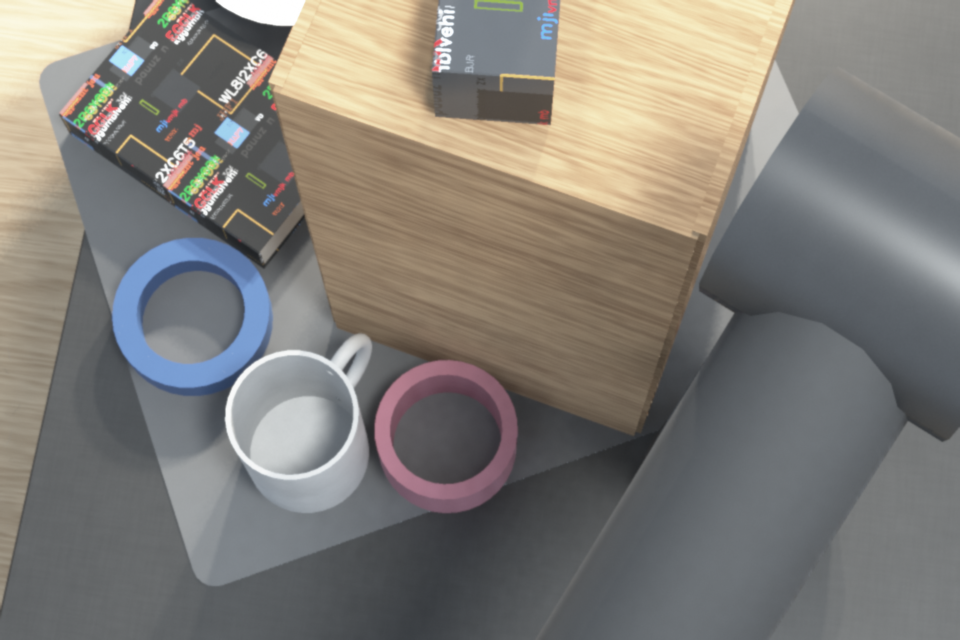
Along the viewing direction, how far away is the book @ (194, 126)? That's 1.35 meters.
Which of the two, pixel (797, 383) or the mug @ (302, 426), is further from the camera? Farther: the mug @ (302, 426)
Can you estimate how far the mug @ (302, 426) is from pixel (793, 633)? Straight line: 0.37 meters.
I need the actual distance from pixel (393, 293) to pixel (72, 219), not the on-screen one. Roughly 1.04 meters in a straight line.
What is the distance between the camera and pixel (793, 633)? Close to 1.28 meters.
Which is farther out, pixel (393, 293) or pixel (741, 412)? Pixel (393, 293) lies farther out.
